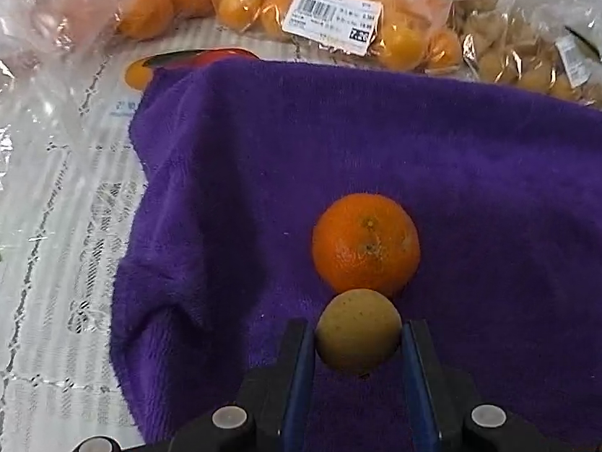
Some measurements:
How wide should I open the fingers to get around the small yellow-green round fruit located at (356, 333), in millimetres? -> 25 millimetres
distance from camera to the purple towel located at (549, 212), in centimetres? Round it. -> 23 centimetres
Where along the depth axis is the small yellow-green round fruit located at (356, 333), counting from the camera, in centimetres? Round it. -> 12 centimetres
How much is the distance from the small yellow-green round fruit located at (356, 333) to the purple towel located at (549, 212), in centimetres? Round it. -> 15 centimetres
